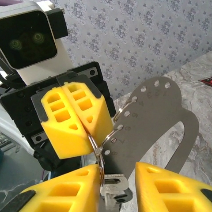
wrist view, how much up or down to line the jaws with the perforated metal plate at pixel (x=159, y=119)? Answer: up by 12 mm
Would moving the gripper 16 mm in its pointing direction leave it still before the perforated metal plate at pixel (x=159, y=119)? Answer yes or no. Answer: yes
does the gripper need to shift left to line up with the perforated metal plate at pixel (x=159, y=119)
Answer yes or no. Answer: no
